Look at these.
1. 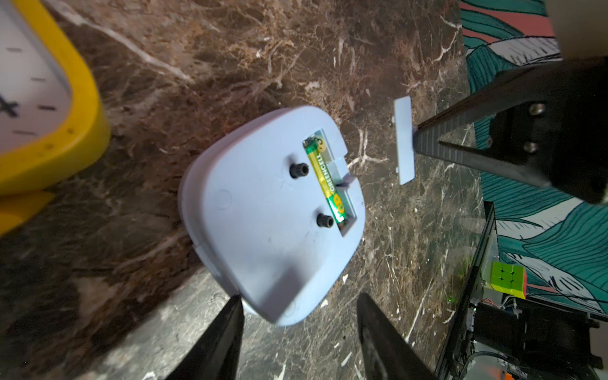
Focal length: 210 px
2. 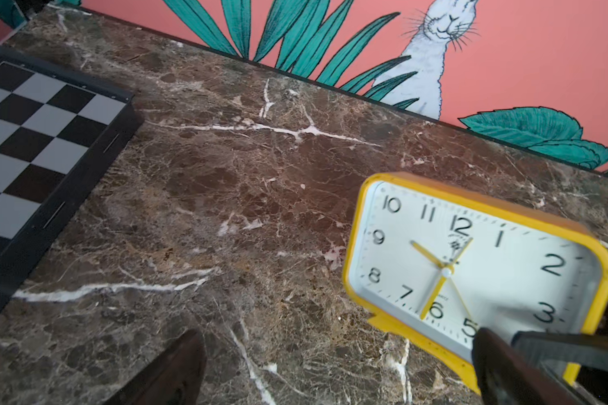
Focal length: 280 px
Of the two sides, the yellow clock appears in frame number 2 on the right.
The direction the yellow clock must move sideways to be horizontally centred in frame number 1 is right.
